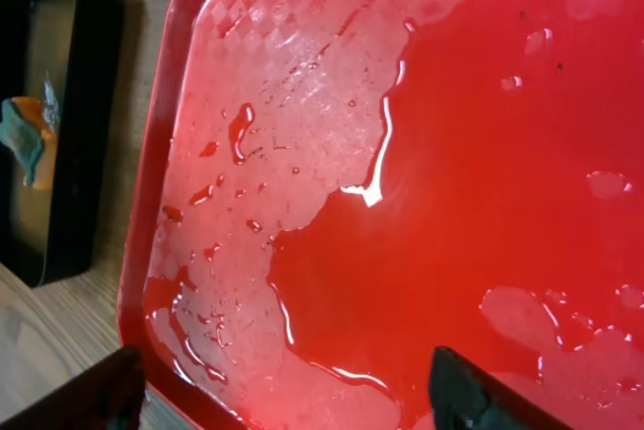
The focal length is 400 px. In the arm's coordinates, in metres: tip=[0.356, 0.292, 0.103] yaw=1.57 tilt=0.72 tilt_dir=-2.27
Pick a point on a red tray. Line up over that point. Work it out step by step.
Red tray: at (407, 183)
Spot straight below the gripper: (419, 294)
Error right in the picture ≈ -0.005 m
Error up in the picture ≈ 0.052 m
Picture right, in the arm's axes = (cos(yaw), sin(yaw)) = (cos(1.57), sin(1.57)) = (0.001, 1.000)
Picture up, in the arm's axes = (-sin(yaw), cos(yaw)) = (-1.000, 0.001)
Move = error right · picture right + error up · picture up = -0.005 · (0.001, 1.000) + 0.052 · (-1.000, 0.001) = (-0.052, -0.005) m
Target = tip + move = (0.356, 0.292) + (-0.052, -0.005) = (0.304, 0.287) m
Distance to move = √((-0.052)² + (-0.005)²) = 0.052 m
Lined up already (within 0.02 m)? 0.052 ≥ 0.02, so no
